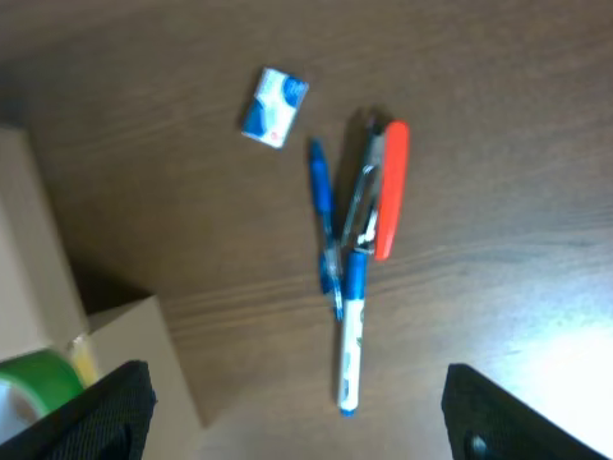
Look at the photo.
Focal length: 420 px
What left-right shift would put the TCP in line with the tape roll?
Roughly 10.9 inches left.
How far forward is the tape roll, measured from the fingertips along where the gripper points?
About 8.2 inches, forward only.
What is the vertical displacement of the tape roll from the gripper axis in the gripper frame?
Should be 9.2 inches down.
